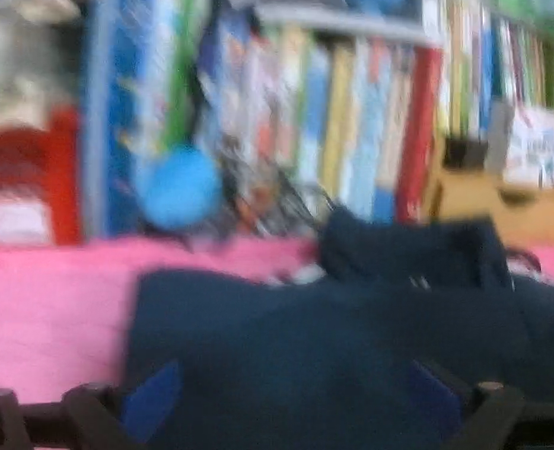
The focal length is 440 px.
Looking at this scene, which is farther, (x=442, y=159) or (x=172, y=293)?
(x=442, y=159)

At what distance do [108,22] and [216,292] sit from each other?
0.825ft

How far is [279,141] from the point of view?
1.486 feet

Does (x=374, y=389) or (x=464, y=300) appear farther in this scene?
(x=464, y=300)

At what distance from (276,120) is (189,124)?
0.091 m

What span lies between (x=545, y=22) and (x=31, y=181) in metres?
0.659

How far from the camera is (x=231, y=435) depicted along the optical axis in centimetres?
20.1

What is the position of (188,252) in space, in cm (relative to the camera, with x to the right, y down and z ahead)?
(-8.2, 2.5, 40.6)

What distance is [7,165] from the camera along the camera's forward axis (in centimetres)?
35.2

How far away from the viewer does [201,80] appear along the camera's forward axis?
1.313ft

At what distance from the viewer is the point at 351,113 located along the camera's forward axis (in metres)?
0.461

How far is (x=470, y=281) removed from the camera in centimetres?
36.8

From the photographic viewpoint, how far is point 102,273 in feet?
1.187

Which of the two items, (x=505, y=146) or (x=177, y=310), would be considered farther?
(x=505, y=146)

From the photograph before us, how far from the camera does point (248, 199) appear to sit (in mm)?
454

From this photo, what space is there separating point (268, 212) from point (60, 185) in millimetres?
207

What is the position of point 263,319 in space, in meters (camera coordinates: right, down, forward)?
(-0.009, 0.062, 0.288)

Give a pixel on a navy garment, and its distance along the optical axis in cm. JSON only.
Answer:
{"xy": [328, 337], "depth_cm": 27.5}
